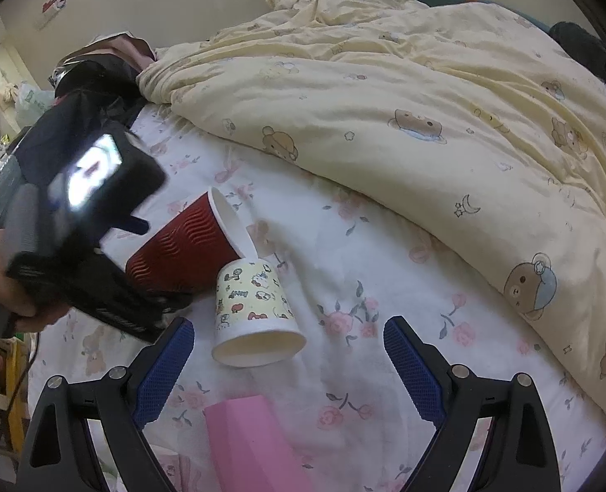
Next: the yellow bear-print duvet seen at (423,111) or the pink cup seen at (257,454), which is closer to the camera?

The pink cup

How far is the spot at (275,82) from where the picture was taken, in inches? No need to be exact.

Approx. 11 inches

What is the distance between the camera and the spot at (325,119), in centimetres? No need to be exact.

Approx. 23 centimetres

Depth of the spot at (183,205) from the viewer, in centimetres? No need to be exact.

Approx. 31 centimetres

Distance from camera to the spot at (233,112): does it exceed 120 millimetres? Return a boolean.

True

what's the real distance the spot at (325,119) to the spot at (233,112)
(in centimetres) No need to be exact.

Approx. 14 centimetres

